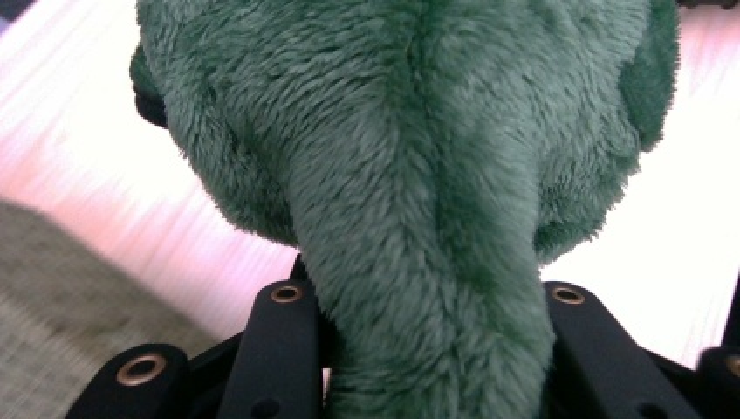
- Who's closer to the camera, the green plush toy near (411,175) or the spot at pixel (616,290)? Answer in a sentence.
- The nearer one is the green plush toy near (411,175).
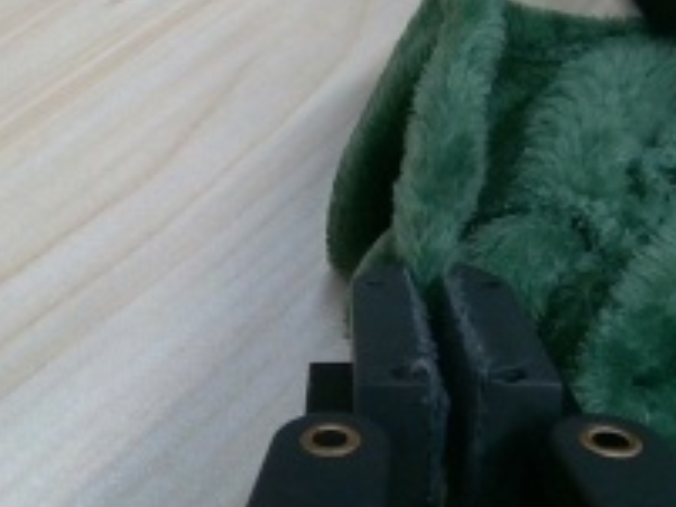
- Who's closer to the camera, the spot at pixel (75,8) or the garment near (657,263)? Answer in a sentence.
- The nearer one is the garment near (657,263).
